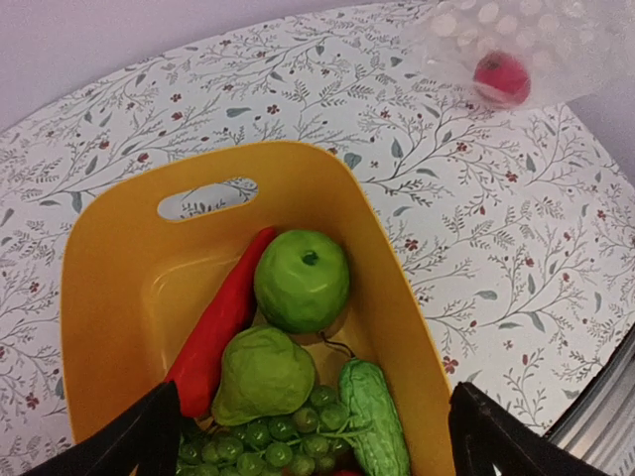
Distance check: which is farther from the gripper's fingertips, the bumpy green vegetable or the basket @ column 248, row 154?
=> the basket
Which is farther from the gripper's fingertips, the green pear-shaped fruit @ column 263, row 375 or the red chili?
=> the red chili
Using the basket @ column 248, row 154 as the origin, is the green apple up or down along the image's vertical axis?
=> down
